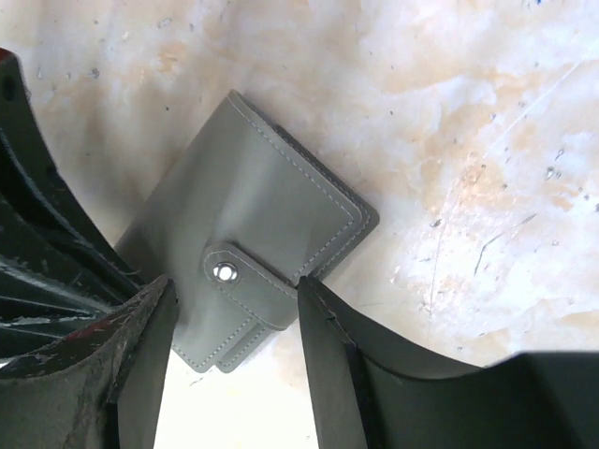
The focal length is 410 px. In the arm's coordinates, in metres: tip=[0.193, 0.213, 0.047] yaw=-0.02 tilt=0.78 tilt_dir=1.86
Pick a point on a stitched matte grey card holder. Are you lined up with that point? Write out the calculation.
Stitched matte grey card holder: at (253, 220)
Spot straight below the gripper: (248, 274)
Gap right in the image ≈ 0.002 m
Gap up in the image ≈ 0.022 m
Image right, in the arm's axes = (cos(yaw), sin(yaw)) = (cos(-0.02), sin(-0.02)) = (1.000, -0.020)
Image up, in the arm's axes = (-sin(yaw), cos(yaw)) = (0.020, 1.000)
Move = gap right · image right + gap up · image up = 0.002 · (1.000, -0.020) + 0.022 · (0.020, 1.000) = (0.002, 0.022) m
Target = tip + move = (0.193, 0.213) + (0.002, 0.022) = (0.195, 0.235) m
Length of the move = √(0.002² + 0.022²) = 0.022 m
Lined up (within 0.02 m)? 0.022 ≥ 0.02, so no
